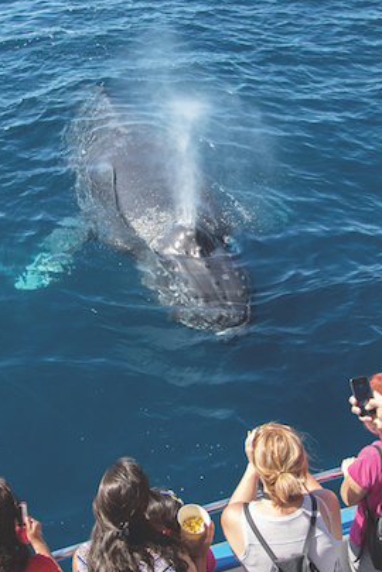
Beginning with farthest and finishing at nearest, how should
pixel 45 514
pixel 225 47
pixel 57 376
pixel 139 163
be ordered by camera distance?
pixel 225 47 > pixel 139 163 > pixel 57 376 > pixel 45 514

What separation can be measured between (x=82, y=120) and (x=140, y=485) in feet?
45.9

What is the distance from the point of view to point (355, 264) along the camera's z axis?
11.8 m

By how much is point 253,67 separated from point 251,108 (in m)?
2.71

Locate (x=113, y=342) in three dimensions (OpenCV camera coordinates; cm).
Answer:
(-118, 87, 981)

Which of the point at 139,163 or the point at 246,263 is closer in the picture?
the point at 246,263

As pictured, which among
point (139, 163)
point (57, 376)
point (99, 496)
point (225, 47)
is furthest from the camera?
point (225, 47)

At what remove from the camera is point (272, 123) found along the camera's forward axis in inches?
651

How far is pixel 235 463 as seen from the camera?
801 centimetres

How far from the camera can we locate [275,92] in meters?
18.1

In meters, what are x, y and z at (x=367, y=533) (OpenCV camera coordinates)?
(1.24, 1.73, 4.39)

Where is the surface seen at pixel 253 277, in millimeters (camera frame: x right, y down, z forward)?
(1063, -129, 11024)

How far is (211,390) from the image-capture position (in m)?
9.04

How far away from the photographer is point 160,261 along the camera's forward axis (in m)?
11.0

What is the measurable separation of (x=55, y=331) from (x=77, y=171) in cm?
528

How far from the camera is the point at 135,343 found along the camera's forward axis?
9.76 metres

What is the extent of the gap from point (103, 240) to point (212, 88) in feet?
27.4

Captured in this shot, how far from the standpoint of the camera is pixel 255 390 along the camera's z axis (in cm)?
908

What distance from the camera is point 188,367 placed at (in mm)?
9363

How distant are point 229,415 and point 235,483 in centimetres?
111

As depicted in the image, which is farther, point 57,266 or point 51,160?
point 51,160

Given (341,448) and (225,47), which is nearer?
(341,448)

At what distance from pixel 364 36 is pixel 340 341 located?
46.0 feet
